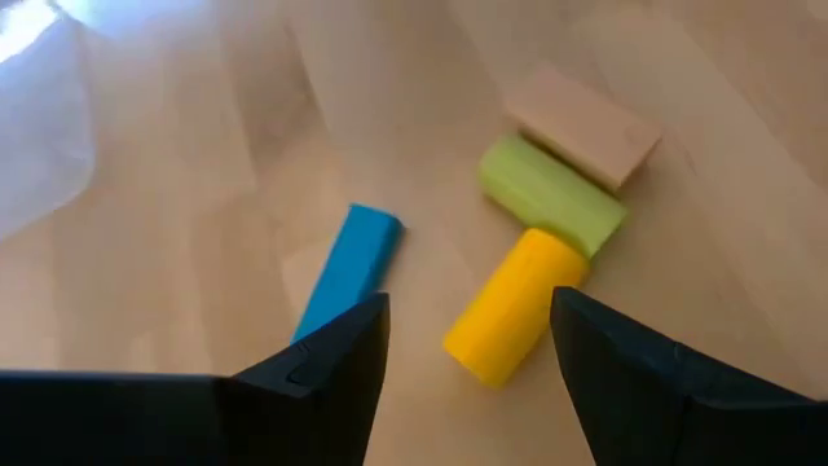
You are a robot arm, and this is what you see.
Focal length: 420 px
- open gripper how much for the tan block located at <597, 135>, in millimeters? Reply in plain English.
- My estimate is 31 mm.
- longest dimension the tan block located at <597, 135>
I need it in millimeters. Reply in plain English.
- I'd put the tan block located at <597, 135> at 61 mm.
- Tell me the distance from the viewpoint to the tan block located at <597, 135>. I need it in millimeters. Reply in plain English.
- It's about 169 mm away.
